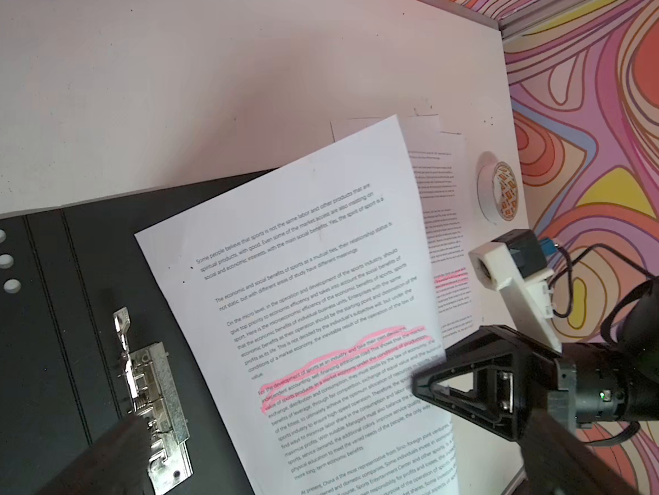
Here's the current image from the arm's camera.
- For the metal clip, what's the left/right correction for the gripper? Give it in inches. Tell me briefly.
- 5.1 in to the left, approximately.
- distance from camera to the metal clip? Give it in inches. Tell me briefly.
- 10.8 in from the camera.
